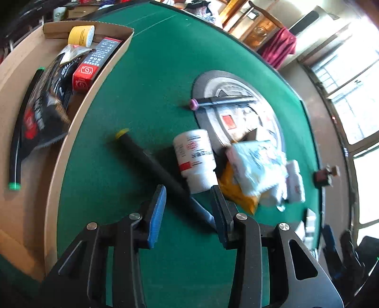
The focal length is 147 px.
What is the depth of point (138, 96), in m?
0.156
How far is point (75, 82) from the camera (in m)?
0.103
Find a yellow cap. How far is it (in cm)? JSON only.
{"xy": [123, 133], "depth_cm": 12.7}
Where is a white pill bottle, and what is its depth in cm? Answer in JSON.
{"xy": [195, 159], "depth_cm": 12.5}
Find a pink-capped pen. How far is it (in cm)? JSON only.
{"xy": [223, 100], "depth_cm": 19.8}
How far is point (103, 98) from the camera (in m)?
0.136
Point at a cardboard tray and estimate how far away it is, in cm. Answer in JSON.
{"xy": [78, 123], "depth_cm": 10.2}
